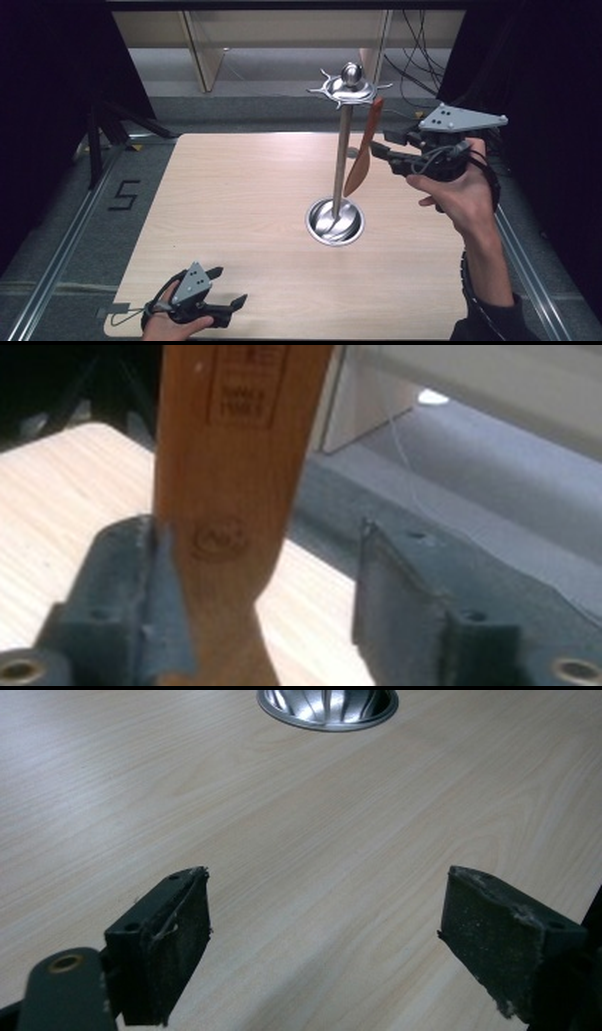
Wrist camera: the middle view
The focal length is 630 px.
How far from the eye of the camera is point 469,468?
1912 millimetres

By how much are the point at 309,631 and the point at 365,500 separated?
1174 millimetres

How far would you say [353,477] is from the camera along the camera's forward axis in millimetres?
1770

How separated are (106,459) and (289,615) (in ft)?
0.91

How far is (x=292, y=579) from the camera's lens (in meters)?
0.58

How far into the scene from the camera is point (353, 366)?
5.529 ft

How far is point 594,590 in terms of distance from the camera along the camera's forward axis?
158.4 cm

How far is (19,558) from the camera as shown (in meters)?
0.53

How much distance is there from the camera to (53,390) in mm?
1262

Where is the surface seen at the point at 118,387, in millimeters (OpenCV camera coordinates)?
(-437, -305, 1459)

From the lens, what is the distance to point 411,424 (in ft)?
6.70

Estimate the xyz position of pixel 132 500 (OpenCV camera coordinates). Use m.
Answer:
(-0.172, -0.015, 0.626)

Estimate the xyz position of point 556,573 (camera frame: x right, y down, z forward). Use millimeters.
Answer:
(595, 138, 1609)

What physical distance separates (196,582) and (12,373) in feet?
3.77

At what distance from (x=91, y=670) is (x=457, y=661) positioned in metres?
0.04

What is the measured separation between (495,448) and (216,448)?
6.634ft

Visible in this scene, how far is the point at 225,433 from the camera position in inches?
3.89

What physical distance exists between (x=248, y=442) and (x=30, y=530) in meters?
0.53
